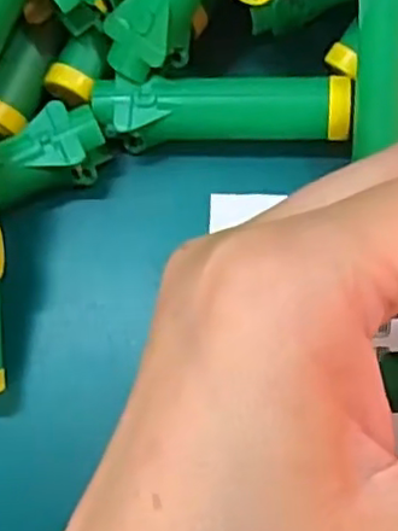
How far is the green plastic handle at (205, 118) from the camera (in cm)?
24.0
